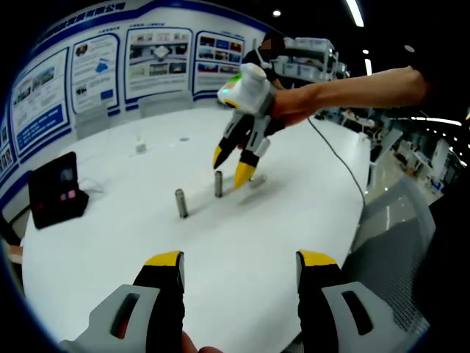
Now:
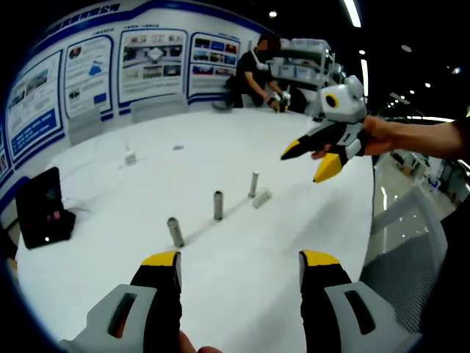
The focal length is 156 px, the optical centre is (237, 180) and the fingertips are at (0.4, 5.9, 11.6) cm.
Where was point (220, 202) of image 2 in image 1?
[220, 181]
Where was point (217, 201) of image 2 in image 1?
[218, 180]
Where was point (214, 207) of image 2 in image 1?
[215, 186]
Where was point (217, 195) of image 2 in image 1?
[217, 174]
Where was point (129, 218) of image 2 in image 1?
[139, 196]
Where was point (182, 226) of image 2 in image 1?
[187, 202]
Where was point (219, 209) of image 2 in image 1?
[220, 187]
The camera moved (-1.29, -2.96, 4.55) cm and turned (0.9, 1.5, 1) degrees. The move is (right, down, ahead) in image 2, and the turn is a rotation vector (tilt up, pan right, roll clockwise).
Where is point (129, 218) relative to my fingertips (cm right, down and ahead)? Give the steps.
Same point in image 1: (139, 196)
Lens distortion: too large to triangulate
Depth by eye ≈ 23.5 cm
Right of the camera ≈ -20.2 cm
Down from the camera ≈ 7.1 cm
Offset = (right, down, depth) − fingertips = (-20.2, 7.1, 23.5) − (0.4, 5.9, 11.6) = (-20.6, 1.2, 11.9) cm
Would the fingertips close on that exact spot? no
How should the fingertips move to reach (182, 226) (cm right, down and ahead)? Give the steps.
Same point in image 1: (187, 202)
Lens distortion: too large to triangulate
Depth by eye ≈ 24.2 cm
Right of the camera ≈ -9.2 cm
Down from the camera ≈ 7.8 cm
Offset = (right, down, depth) − fingertips = (-9.2, 7.8, 24.2) − (0.4, 5.9, 11.6) = (-9.6, 1.9, 12.6) cm
Would the fingertips close on that exact spot? no
